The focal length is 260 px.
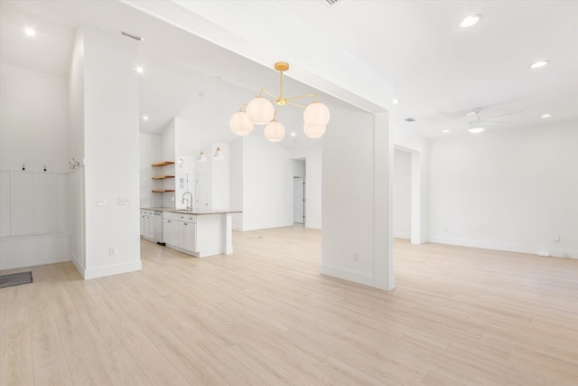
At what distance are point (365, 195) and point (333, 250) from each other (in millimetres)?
1067

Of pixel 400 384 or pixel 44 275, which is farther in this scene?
pixel 44 275

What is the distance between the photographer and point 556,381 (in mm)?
1976

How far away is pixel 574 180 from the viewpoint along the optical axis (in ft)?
19.0

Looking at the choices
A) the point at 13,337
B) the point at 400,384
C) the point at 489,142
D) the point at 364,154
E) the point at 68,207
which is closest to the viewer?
the point at 400,384

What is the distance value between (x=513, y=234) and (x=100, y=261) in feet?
28.8

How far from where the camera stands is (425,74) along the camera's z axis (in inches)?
147

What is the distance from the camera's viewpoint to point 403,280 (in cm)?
423

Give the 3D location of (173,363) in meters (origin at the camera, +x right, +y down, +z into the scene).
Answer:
(-0.91, 1.34, 2.08)

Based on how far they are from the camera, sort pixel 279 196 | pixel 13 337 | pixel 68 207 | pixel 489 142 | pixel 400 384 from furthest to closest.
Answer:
pixel 279 196 > pixel 489 142 > pixel 68 207 > pixel 13 337 > pixel 400 384

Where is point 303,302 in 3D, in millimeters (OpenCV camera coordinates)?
(187, 1370, 3320)

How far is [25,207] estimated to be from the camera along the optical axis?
5141 mm

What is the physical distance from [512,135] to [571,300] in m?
4.44

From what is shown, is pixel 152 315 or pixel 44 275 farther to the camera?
pixel 44 275

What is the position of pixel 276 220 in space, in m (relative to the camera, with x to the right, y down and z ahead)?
(-0.50, 1.11, 10.88)

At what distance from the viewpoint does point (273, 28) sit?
2262 millimetres

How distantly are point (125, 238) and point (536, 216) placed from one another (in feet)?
28.6

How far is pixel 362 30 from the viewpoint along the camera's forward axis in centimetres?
273

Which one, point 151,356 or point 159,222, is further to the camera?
point 159,222

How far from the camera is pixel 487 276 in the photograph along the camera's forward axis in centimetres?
453

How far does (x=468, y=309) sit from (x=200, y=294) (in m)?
3.36

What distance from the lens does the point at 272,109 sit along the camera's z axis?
2.58 meters

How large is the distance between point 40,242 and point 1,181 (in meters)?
1.32
